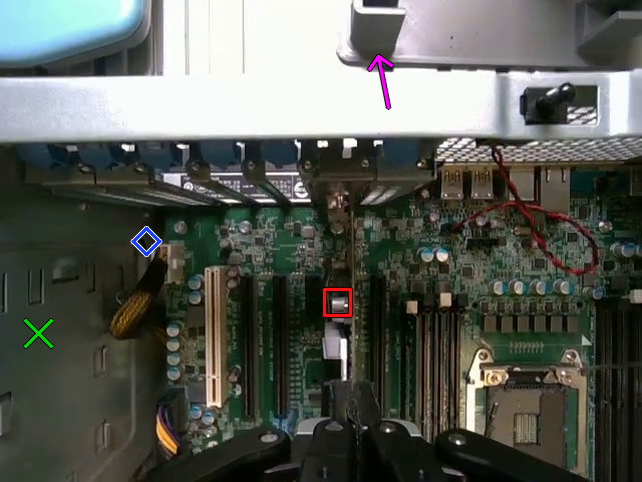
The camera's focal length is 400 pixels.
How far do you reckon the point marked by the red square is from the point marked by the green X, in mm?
126mm
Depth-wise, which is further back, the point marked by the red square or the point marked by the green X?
the point marked by the red square
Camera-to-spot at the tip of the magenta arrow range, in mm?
265mm
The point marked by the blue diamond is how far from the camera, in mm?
246mm
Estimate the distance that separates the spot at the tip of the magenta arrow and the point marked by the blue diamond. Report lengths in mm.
194mm
